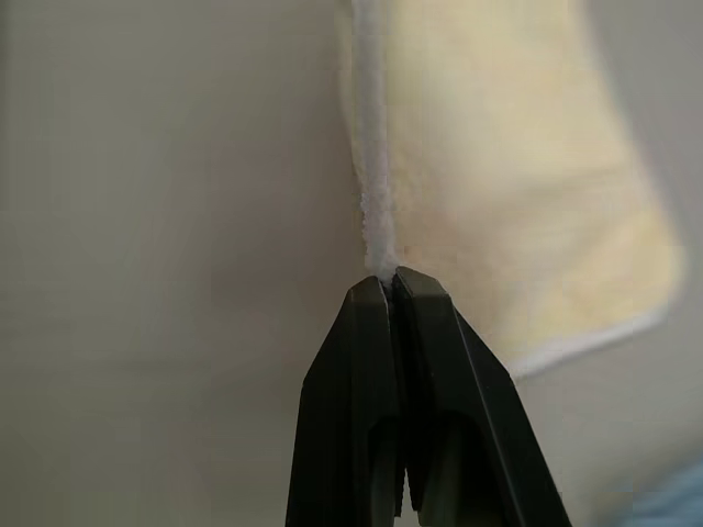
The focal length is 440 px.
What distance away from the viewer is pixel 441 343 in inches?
2.61

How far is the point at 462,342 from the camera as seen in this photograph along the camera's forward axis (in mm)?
67

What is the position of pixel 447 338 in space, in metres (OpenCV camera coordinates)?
(0.016, 0.012, 0.067)

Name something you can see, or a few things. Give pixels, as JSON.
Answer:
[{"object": "towel", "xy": [494, 176]}]

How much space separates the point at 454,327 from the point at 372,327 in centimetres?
1.3

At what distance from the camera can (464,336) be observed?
6.9cm

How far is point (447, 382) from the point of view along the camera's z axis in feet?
0.20

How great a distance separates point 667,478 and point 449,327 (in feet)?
0.57

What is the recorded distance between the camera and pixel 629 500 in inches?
6.61

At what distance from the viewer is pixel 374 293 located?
0.08 meters

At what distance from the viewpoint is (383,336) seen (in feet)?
0.22

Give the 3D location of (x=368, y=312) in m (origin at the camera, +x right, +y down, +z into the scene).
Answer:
(0.004, 0.008, 0.073)

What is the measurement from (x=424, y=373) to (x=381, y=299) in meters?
0.02

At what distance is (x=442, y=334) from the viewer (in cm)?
6.8
